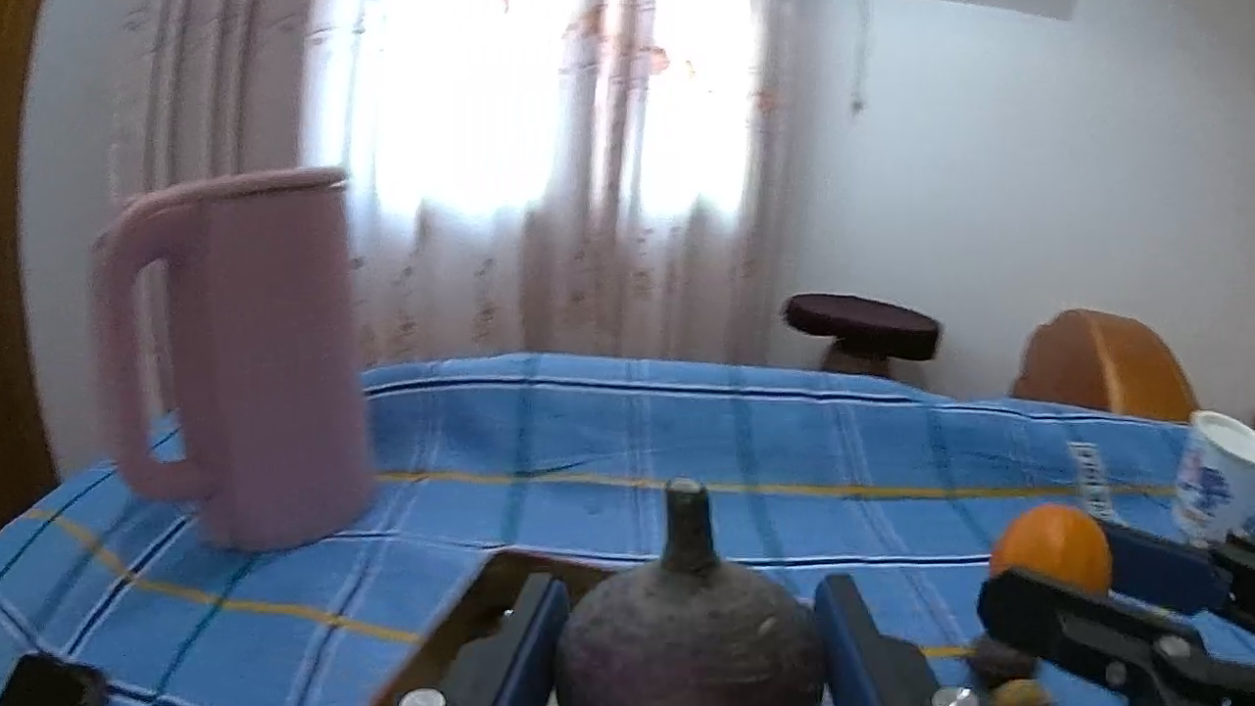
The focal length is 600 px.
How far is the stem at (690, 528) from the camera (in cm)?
10.4
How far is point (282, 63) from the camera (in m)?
0.626
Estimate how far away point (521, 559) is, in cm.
25.3
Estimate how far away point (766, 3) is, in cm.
189.1
